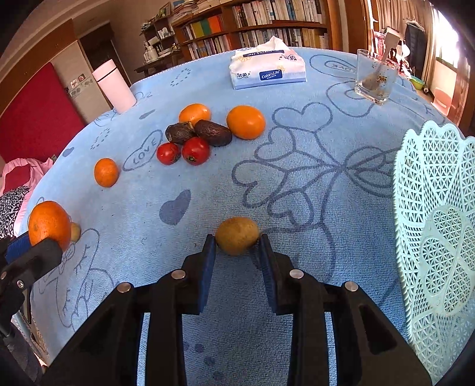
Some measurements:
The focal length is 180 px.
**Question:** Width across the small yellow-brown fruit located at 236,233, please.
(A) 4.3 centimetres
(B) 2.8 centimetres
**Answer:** B

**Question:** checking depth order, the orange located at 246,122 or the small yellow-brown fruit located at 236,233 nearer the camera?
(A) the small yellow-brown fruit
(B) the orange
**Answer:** A

